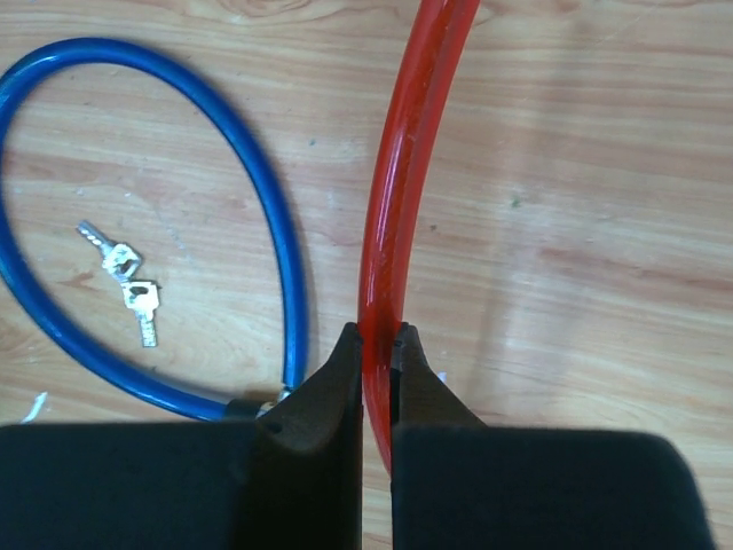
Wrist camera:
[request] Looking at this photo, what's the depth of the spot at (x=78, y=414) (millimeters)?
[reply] 324 mm
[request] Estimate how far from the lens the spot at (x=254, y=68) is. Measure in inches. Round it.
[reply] 10 in
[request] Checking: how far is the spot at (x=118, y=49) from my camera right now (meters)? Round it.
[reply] 0.25 m
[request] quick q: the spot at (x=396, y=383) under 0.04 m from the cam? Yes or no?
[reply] no
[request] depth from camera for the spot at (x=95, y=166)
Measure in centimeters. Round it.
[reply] 28 cm
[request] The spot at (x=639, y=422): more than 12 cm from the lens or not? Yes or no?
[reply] yes
